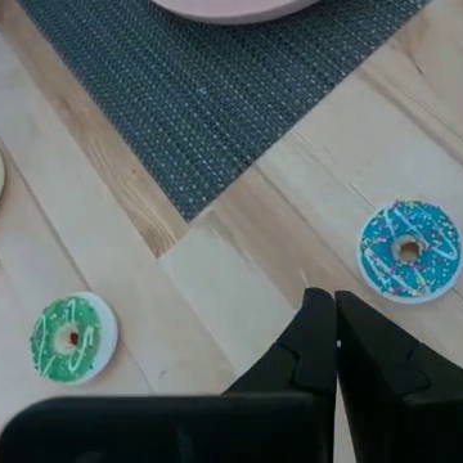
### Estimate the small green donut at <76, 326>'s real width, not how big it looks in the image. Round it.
5 centimetres

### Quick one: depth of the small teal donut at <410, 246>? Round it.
20 centimetres

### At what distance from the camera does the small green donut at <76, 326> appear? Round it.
23 centimetres

